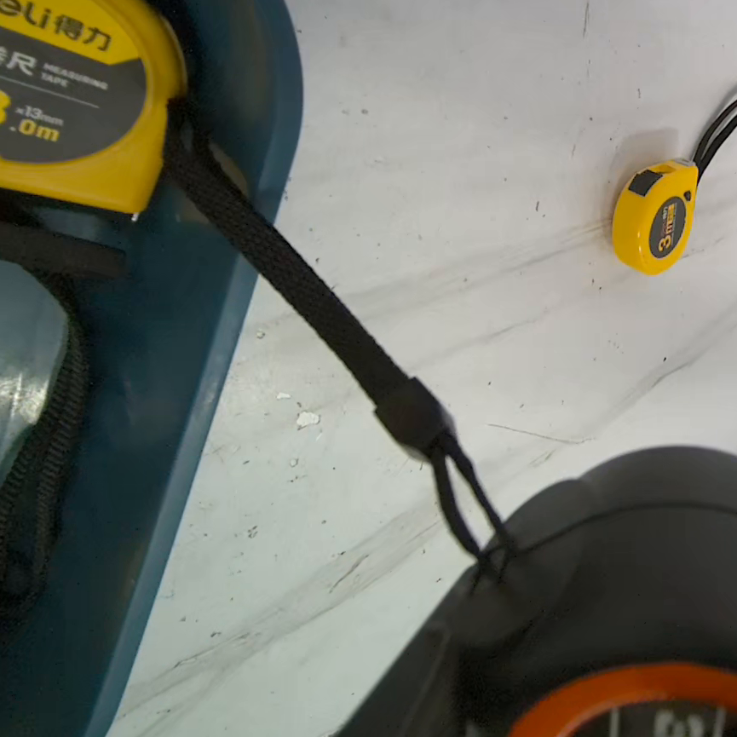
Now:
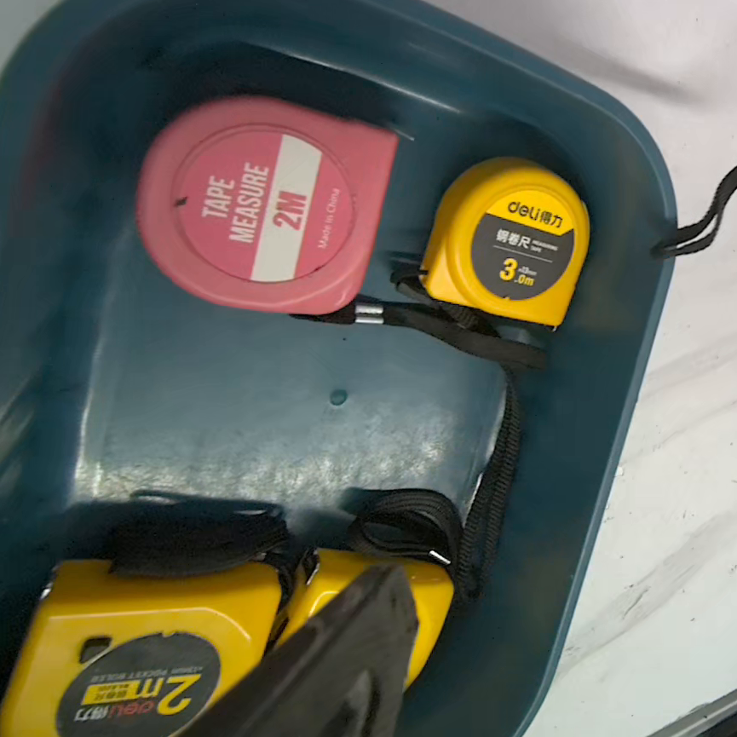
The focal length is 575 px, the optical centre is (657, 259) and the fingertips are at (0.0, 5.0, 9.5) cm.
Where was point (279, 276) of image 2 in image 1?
out of view
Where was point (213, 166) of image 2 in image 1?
out of view
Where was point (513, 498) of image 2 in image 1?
[81, 464]
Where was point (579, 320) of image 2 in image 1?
[169, 207]
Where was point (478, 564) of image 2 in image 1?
[25, 556]
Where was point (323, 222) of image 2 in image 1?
out of view
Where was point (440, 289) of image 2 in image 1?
out of view
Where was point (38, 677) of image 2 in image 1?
out of view
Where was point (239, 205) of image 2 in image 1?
out of view
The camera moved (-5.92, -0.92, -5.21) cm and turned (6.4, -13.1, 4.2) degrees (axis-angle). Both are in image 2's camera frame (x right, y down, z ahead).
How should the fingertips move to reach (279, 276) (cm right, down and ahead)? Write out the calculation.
Match in image 1: out of view, so can't triangulate
Depth ≈ 16.7 cm
Right of the camera = (x - centre x) · depth / focal length = (279 - 657) · 16.7 / 575 = -11.0 cm
Down from the camera = (y - centre y) · depth / focal length = (276 - 259) · 16.7 / 575 = 0.5 cm
Offset = (right, down, depth) - fingertips = (-11.0, 0.5, 16.7) - (0.0, 5.0, 9.5) = (-11.0, -4.5, 7.2) cm
Would the fingertips close on that exact spot? no
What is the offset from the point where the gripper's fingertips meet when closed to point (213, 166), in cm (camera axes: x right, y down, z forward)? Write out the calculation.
Match in image 1: out of view, so can't triangulate
Depth ≈ 15.2 cm
Right of the camera ≈ -11.8 cm
Down from the camera ≈ -2.3 cm
Offset = (right, down, depth) - fingertips = (-11.8, -2.3, 15.2) - (0.0, 5.0, 9.5) = (-11.8, -7.3, 5.7) cm
Would the fingertips close on that exact spot? no
